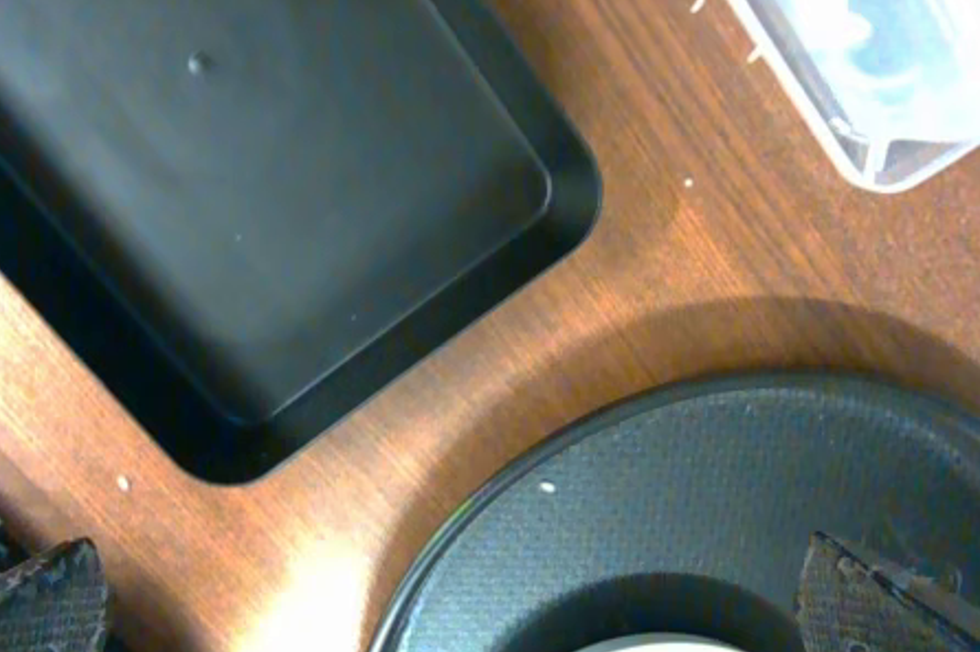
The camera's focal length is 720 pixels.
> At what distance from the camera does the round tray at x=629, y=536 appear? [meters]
Roughly 0.328m.
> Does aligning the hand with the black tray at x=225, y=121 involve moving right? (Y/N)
N.
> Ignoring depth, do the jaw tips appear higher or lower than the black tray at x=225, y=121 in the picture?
Lower.
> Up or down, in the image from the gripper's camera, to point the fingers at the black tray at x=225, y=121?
Up.
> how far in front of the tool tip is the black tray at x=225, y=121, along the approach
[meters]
Roughly 0.213m.
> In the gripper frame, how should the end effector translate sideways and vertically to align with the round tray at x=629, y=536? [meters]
Right by 0.078m, then down by 0.160m.
